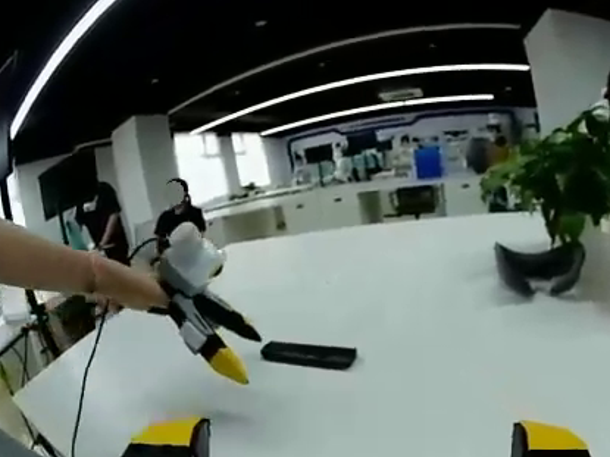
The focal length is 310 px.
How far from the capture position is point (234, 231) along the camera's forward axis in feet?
11.08

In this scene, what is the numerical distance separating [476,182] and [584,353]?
2.49 metres

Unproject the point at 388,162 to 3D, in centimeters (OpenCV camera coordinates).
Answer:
(141.9, -118.0, 517.9)

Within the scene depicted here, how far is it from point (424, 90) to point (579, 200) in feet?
16.88

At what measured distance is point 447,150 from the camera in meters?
3.21

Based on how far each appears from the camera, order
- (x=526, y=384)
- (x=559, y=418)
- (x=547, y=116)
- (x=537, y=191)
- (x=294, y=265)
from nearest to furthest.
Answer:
(x=559, y=418) → (x=526, y=384) → (x=537, y=191) → (x=294, y=265) → (x=547, y=116)

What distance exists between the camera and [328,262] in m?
0.85

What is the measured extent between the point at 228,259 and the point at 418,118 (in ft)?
15.82

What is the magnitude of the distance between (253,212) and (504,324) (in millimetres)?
3365

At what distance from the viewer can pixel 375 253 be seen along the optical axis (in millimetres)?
826

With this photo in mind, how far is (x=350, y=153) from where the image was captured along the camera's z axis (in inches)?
211.04

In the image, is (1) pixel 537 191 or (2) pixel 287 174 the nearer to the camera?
(1) pixel 537 191

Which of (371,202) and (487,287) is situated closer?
(487,287)

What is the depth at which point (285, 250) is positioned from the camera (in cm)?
109.0

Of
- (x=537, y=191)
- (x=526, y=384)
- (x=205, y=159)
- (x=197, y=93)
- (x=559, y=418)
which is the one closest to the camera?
(x=559, y=418)

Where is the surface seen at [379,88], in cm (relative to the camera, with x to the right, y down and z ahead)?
(118.5, -245.1, 485.3)

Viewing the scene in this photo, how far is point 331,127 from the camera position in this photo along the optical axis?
17.725ft

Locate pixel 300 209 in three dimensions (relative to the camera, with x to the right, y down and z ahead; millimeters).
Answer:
(-45, -186, 3018)

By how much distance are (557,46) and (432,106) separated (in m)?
3.03

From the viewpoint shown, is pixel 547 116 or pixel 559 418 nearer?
pixel 559 418

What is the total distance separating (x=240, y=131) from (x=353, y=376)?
18.120ft

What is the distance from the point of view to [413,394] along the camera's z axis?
0.29 meters

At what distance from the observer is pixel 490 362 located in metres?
0.30
